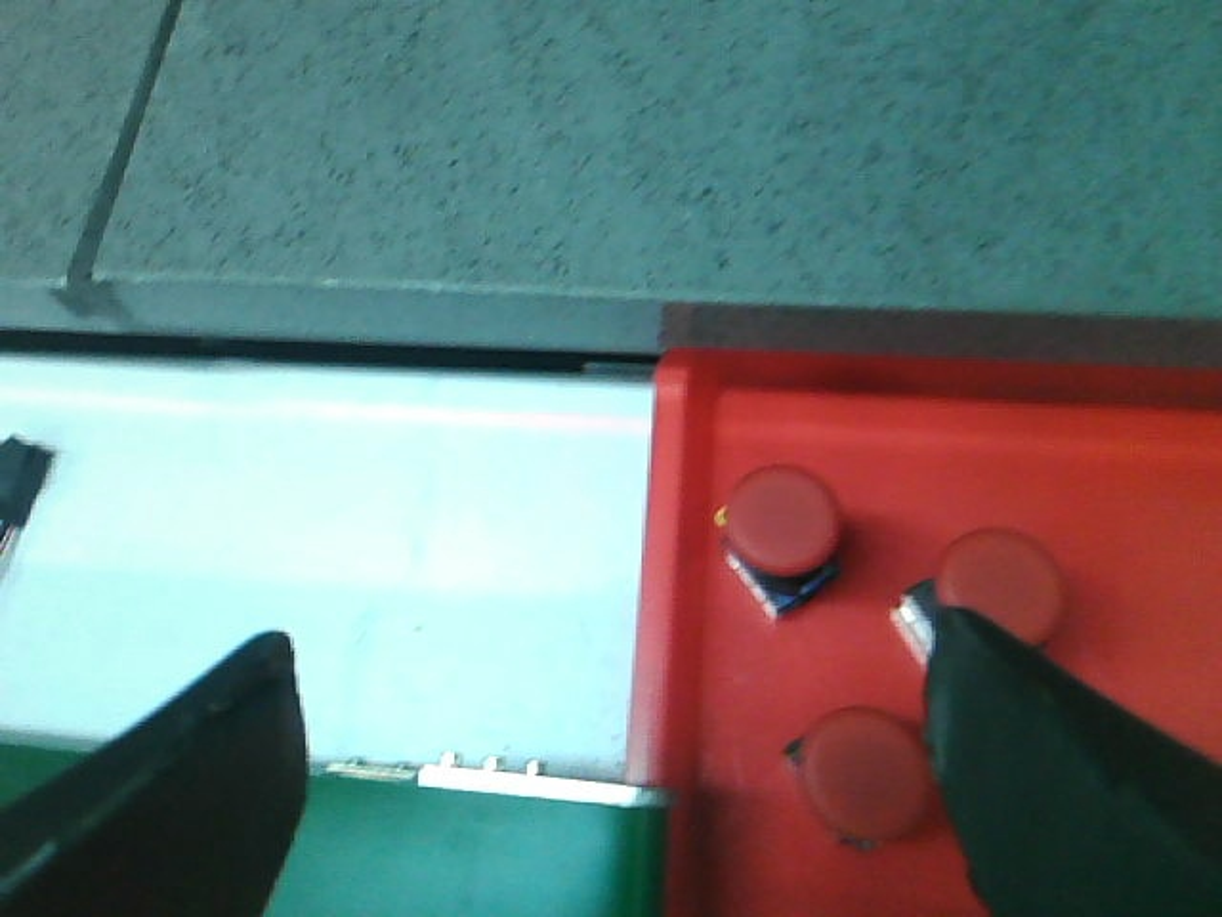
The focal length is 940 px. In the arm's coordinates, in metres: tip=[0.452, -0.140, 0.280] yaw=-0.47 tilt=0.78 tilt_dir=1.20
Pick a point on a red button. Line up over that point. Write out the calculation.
Red button: pixel (783, 514)
Going straight down, the gripper lands at: (698, 798)
Error right in the image ≈ 0.035 m
Error up in the image ≈ 0.082 m
Image right, in the arm's axes = (cos(yaw), sin(yaw)) = (cos(-0.47), sin(-0.47)) = (0.892, -0.453)
Image up, in the arm's axes = (-sin(yaw), cos(yaw)) = (0.453, 0.892)
Move = error right × image right + error up × image up = 0.035 × (0.892, -0.453) + 0.082 × (0.453, 0.892) = (0.068, 0.057) m
Goal = tip + move = (0.452, -0.140) + (0.068, 0.057) = (0.520, -0.083) m
Distance to move = √(0.068² + 0.057²) = 0.089 m
Already lined up (within 0.02 m)? 0.089 ≥ 0.02, so no
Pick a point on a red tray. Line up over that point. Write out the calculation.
Red tray: pixel (1096, 459)
Going straight down, the gripper lands at: (698, 798)
Error right in the image ≈ 0.165 m
Error up in the image ≈ 0.122 m
Image right, in the arm's axes = (cos(yaw), sin(yaw)) = (cos(-0.47), sin(-0.47)) = (0.892, -0.453)
Image up, in the arm's axes = (-sin(yaw), cos(yaw)) = (0.453, 0.892)
Move = error right × image right + error up × image up = 0.165 × (0.892, -0.453) + 0.122 × (0.453, 0.892) = (0.202, 0.034) m
Goal = tip + move = (0.452, -0.140) + (0.202, 0.034) = (0.654, -0.106) m
Distance to move = √(0.202² + 0.034²) = 0.205 m
Already lined up (within 0.02 m)? 0.205 ≥ 0.02, so no
